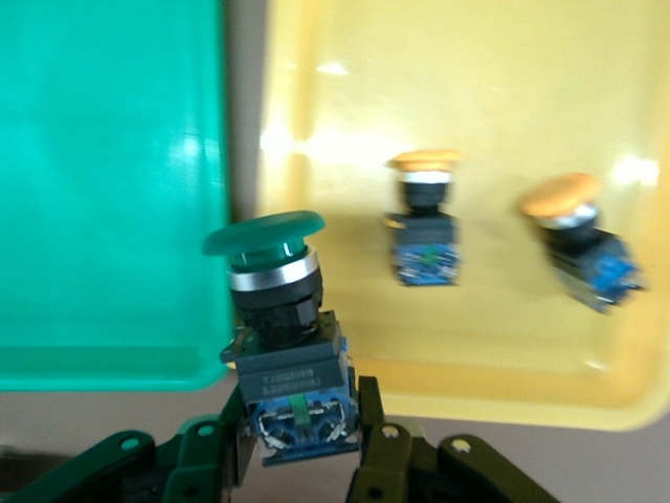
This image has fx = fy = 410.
Prompt: From where this photo was taken, how far away is the round-capped green button at (277, 314) in m?
Response: 0.124 meters

Prompt: The spot at pixel (80, 435) — depth in m?
Response: 0.280 meters

Prompt: Straight-line distance, the round-capped green button at (277, 314) to the spot at pixel (415, 205) in m?
Response: 0.135 meters

Prompt: Kindly provide the distance between the spot at pixel (465, 234) and the spot at pixel (498, 333). I need it in m.
Response: 0.072 meters

Prompt: Is the spot at pixel (498, 333) located more distant from the camera compared to the spot at pixel (221, 40)? Write 1 for yes and 0 for no.
Response: 1

Prompt: The spot at pixel (415, 205) nearer to the lens than the spot at pixel (76, 449)? Write 1 for yes and 0 for no.
Response: 1

Prompt: What distance is the spot at pixel (465, 234) from the camera at in m?
Response: 0.261 meters

Prompt: What's the camera's distance to the spot at pixel (374, 302) in m?
Response: 0.267 meters

